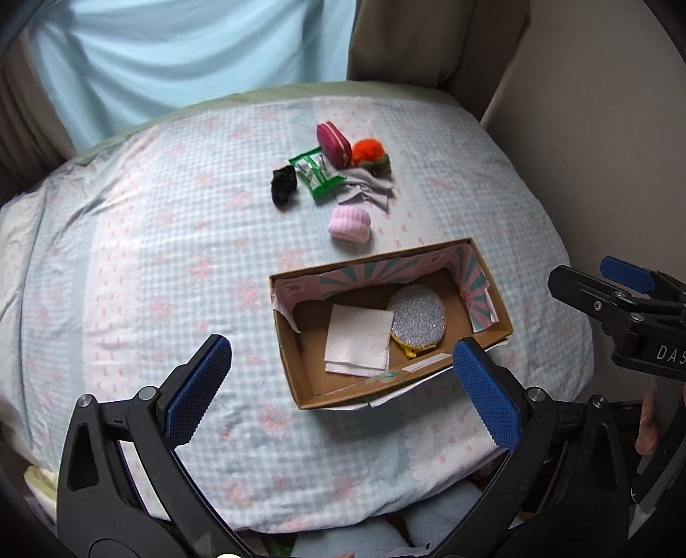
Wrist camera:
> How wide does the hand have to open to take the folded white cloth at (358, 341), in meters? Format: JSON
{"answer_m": 0.098}
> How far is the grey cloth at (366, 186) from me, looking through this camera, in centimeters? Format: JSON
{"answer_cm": 52.5}
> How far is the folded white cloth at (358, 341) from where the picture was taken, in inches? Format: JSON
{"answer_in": 15.6}
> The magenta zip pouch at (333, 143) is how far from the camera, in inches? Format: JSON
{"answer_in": 19.7}
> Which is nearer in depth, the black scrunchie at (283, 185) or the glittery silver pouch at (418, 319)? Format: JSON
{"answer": "glittery silver pouch"}
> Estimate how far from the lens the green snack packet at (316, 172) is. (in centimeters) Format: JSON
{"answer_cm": 49.1}
